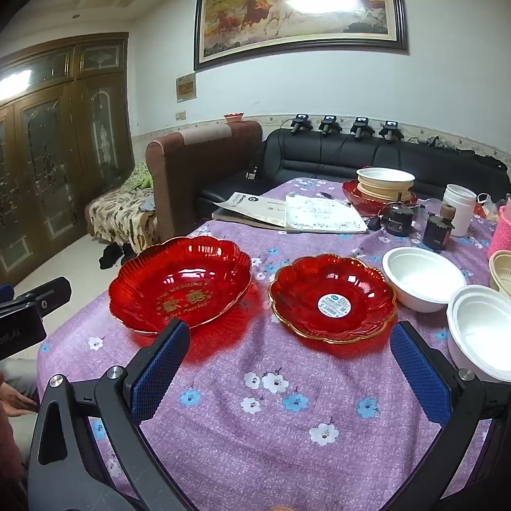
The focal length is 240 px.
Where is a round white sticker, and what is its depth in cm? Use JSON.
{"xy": [332, 301], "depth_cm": 31.8}
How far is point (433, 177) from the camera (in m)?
1.241
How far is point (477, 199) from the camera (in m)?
1.126
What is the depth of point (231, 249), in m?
0.345
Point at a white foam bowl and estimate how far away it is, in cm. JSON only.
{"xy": [425, 279], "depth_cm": 33.7}
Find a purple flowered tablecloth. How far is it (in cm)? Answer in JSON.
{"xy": [293, 425], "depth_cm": 17.9}
